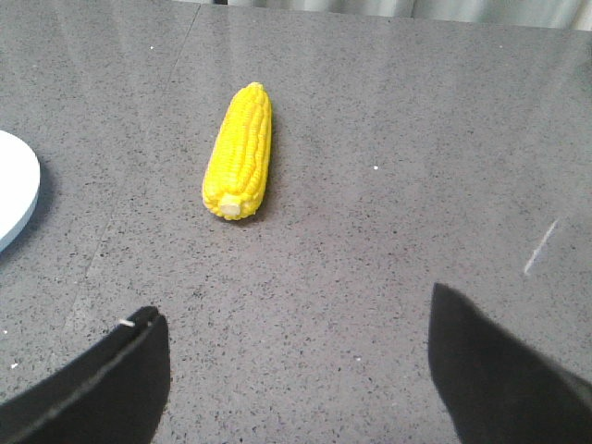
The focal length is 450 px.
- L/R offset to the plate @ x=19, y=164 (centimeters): left 24
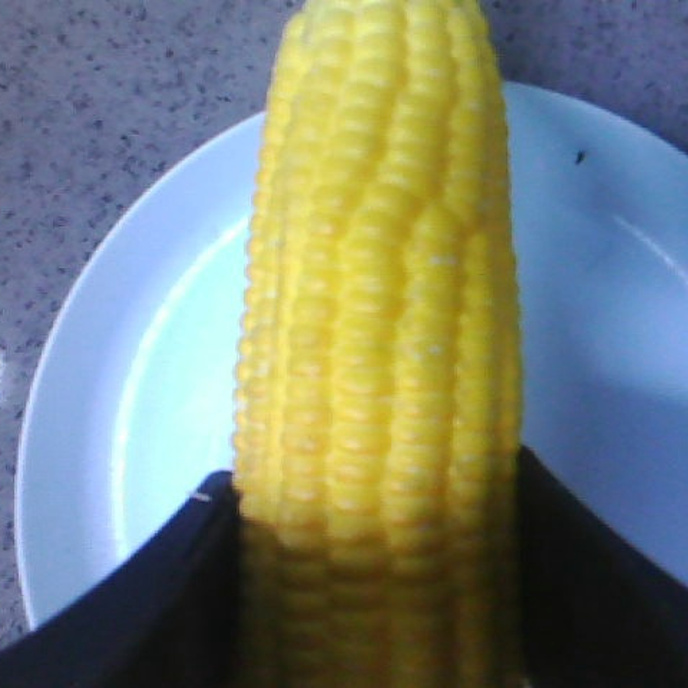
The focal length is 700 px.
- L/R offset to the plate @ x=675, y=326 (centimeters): right 6
